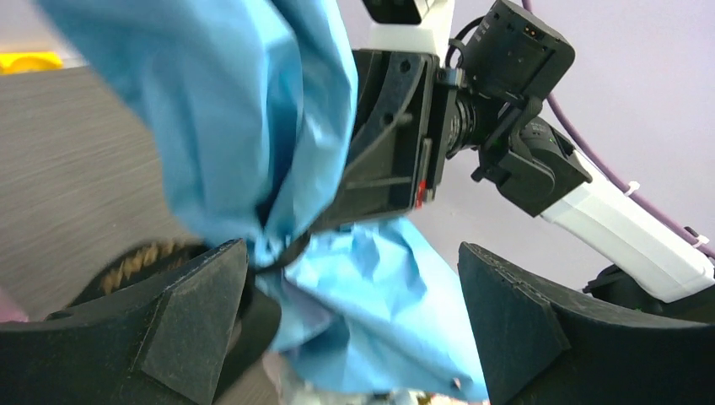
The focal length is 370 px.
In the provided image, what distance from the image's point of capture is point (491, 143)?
0.992ft

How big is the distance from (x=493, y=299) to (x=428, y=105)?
0.493ft

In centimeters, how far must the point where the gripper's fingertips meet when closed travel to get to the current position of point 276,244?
5.1

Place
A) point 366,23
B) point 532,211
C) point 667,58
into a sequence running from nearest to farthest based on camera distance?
point 532,211, point 667,58, point 366,23

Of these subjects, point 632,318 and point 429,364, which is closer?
point 632,318

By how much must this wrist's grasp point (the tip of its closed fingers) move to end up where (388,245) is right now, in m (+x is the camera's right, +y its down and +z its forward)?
(0.022, 0.008, 0.075)

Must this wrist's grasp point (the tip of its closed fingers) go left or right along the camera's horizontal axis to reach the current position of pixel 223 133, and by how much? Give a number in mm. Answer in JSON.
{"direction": "left", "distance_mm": 51}

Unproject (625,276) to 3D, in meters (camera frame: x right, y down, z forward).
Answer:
(0.294, 0.080, 0.396)

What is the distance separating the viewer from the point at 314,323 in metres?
0.213

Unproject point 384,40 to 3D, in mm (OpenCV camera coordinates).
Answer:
(19, -111, 247)

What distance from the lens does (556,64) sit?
0.263m

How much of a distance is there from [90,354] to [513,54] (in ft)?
0.940

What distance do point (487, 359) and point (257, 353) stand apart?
4.87 inches

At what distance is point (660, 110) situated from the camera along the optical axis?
1.841ft

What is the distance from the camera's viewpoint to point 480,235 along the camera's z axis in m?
0.795

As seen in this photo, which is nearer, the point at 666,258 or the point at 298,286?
the point at 298,286

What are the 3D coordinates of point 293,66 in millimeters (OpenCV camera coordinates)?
(-25, -53, 141)

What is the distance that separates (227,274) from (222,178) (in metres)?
0.051

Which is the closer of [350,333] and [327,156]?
[327,156]

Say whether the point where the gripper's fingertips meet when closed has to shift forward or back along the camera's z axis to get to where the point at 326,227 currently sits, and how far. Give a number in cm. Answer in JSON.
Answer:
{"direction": "forward", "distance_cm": 6.0}

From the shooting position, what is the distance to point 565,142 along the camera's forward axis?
0.327 meters

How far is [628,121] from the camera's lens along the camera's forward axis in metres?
0.586

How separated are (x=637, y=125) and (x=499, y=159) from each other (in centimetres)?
44.8

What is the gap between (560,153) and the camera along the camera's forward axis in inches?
12.05

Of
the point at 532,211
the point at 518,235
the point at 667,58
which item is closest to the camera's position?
the point at 532,211

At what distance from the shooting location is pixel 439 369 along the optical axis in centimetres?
21.8

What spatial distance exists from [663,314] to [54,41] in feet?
2.863
